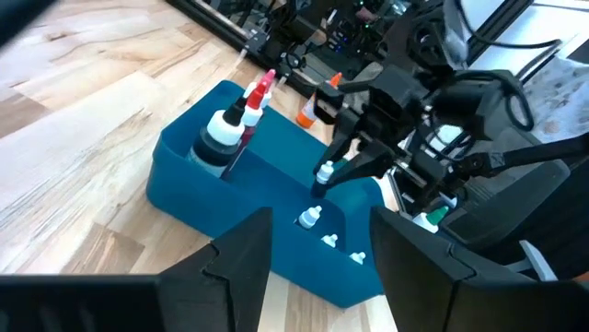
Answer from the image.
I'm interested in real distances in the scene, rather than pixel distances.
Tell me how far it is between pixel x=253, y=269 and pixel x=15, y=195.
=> 0.221 m
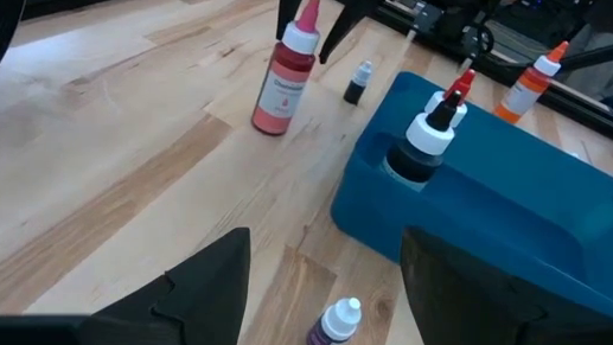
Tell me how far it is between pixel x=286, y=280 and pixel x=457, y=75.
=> 0.526 m
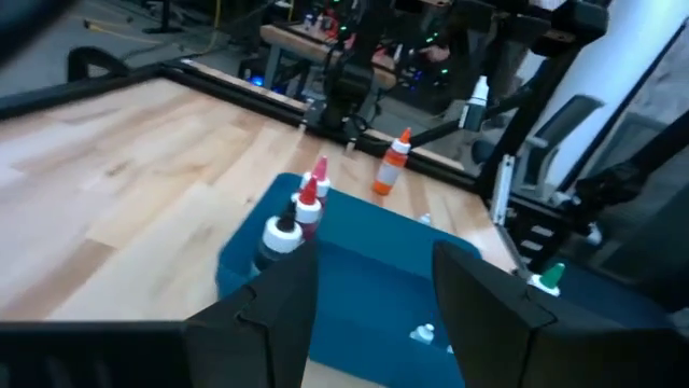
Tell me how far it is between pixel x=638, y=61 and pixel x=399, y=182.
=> 2.919 m
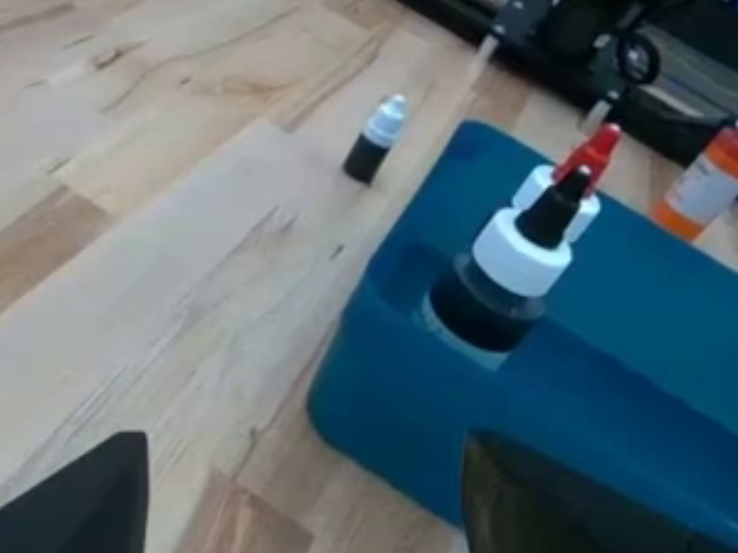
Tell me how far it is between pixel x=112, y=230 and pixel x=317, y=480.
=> 0.134 m
